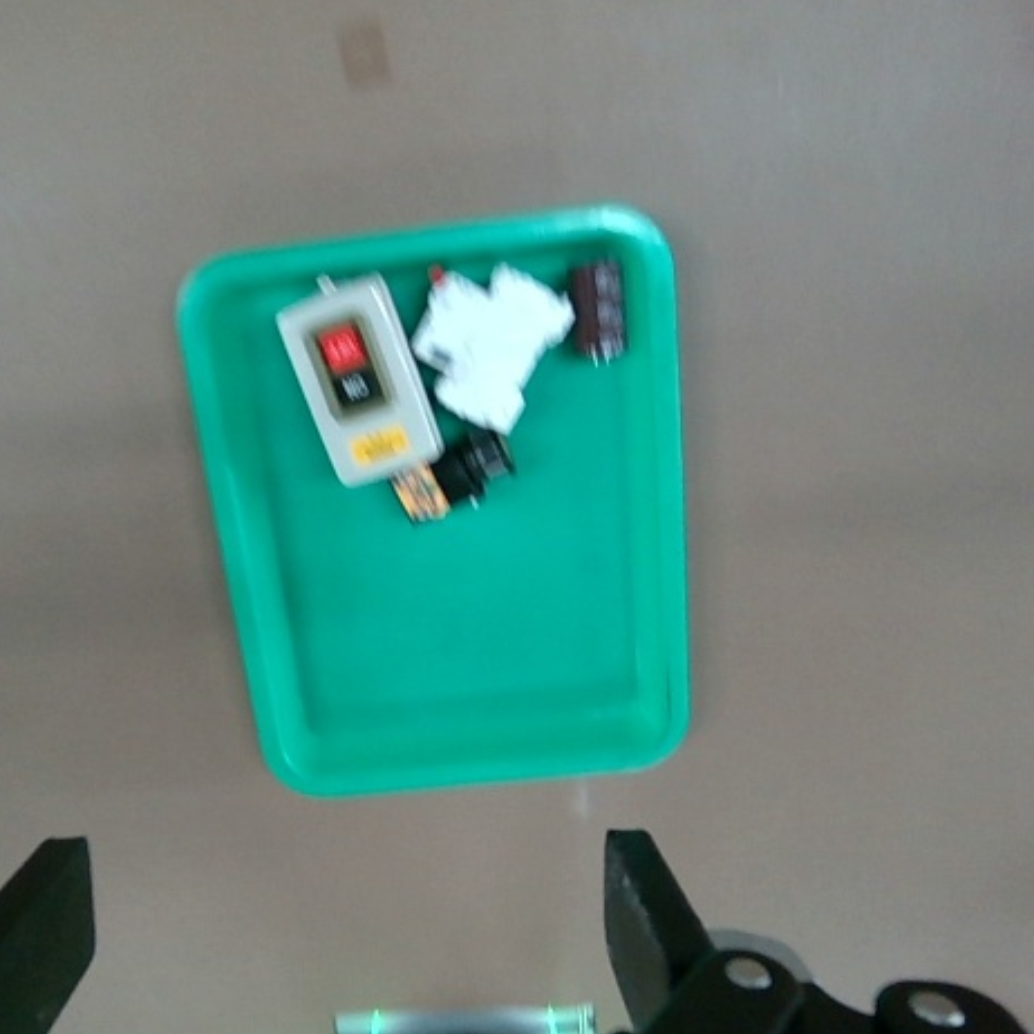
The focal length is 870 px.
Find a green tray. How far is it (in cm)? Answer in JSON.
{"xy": [446, 668], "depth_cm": 54.9}
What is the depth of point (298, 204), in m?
0.467
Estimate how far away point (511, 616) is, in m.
0.537
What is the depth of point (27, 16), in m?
0.443
